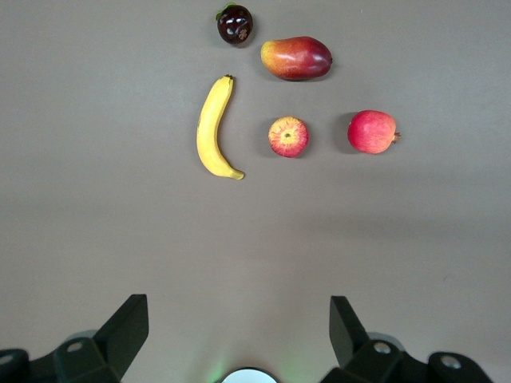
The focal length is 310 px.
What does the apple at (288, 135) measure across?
Approximately 7cm.

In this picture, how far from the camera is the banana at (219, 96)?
Approximately 56cm.

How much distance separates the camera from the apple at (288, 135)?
Approximately 53cm.

